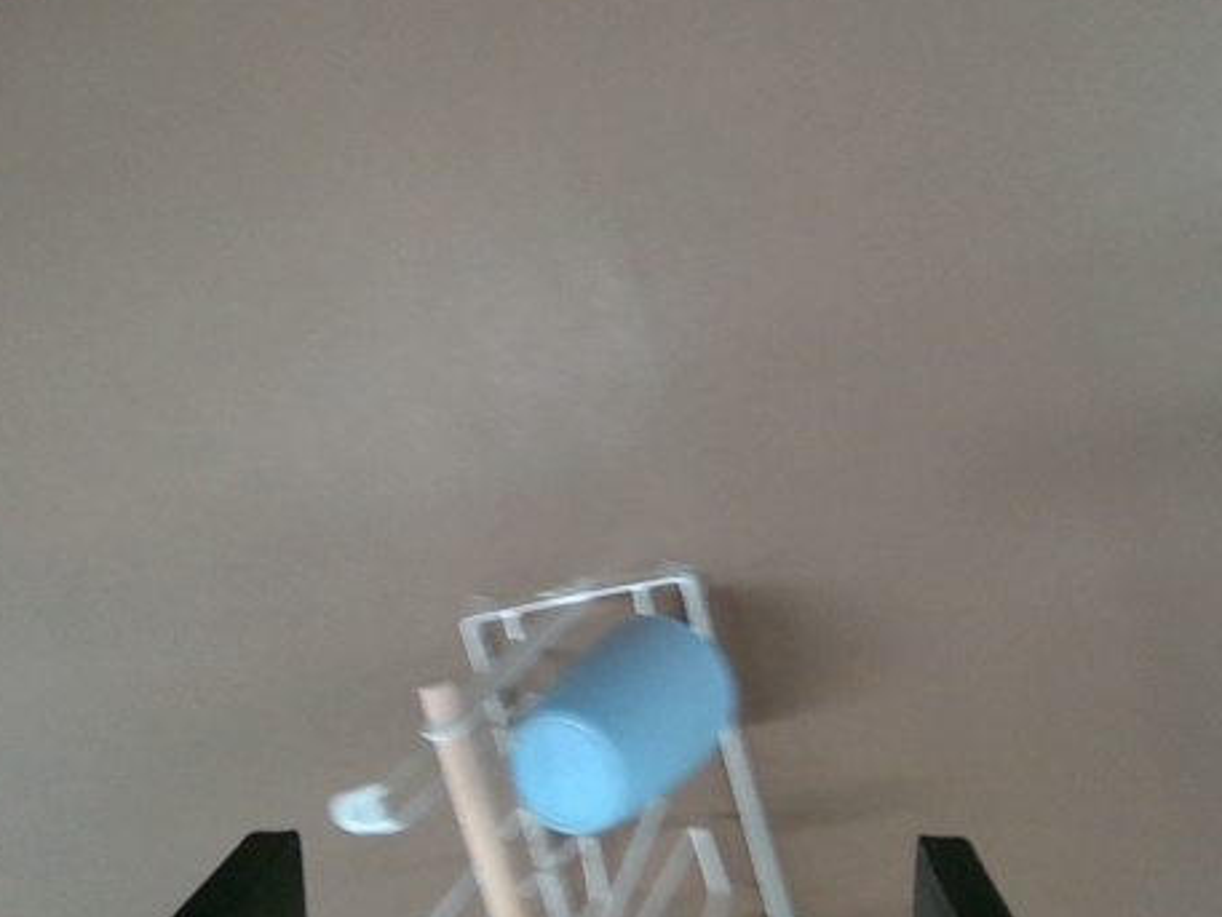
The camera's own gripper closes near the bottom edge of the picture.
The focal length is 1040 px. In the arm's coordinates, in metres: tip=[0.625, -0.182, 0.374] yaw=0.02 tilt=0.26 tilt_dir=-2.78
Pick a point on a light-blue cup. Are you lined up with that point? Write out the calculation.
Light-blue cup: pixel (621, 725)
Spot straight below the gripper: (836, 500)
Offset right in the image ≈ -0.070 m
Offset up in the image ≈ -0.068 m
Image right, in the arm's axes = (cos(yaw), sin(yaw)) = (cos(0.02), sin(0.02)) = (1.000, 0.020)
Image up, in the arm's axes = (-sin(yaw), cos(yaw)) = (-0.020, 1.000)
Move = offset right × image right + offset up × image up = -0.070 × (1.000, 0.020) + (-0.068) × (-0.020, 1.000) = (-0.069, -0.069) m
New position = tip + move = (0.625, -0.182) + (-0.069, -0.069) = (0.556, -0.251) m
Distance to move = √((-0.069)² + (-0.069)²) = 0.098 m
Lined up (within 0.02 m)? 0.098 ≥ 0.02, so no
